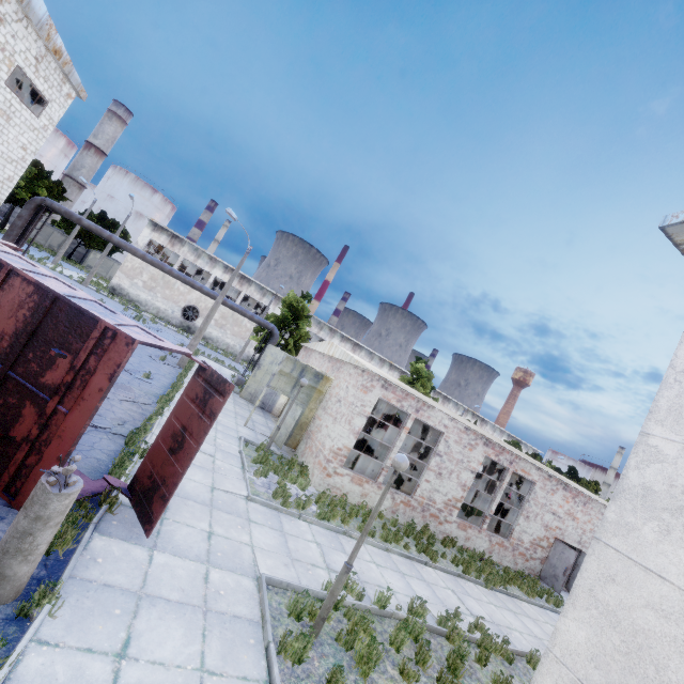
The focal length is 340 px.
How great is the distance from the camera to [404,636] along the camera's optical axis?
6785 millimetres

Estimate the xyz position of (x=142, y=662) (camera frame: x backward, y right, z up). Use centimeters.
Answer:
(-416, -242, -389)

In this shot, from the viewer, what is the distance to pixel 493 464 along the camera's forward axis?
20.6 m

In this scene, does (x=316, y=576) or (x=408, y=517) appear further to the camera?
(x=408, y=517)

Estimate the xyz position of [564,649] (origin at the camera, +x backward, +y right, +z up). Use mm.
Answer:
(-3725, 2427, -3346)

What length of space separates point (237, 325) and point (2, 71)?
31117 millimetres

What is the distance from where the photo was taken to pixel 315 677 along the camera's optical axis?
205 inches

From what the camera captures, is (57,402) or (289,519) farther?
(289,519)

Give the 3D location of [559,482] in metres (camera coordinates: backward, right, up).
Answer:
(-17.53, 11.15, -7.20)

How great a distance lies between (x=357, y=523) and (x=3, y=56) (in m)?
23.2

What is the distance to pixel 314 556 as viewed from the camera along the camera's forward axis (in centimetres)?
849

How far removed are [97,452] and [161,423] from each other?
11.7 ft

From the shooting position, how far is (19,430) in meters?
5.48

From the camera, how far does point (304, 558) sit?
26.8 ft

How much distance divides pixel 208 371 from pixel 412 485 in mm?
11651

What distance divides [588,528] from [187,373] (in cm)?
2354

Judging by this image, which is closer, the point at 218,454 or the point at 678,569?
the point at 678,569

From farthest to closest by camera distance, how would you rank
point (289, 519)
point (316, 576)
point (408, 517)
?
point (408, 517), point (289, 519), point (316, 576)

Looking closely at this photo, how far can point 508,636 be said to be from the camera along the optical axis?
9.79 m

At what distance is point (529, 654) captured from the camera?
8.88 m

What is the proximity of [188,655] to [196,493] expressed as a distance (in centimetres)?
423

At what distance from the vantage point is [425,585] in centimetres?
1019

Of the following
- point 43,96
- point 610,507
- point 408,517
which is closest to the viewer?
point 610,507
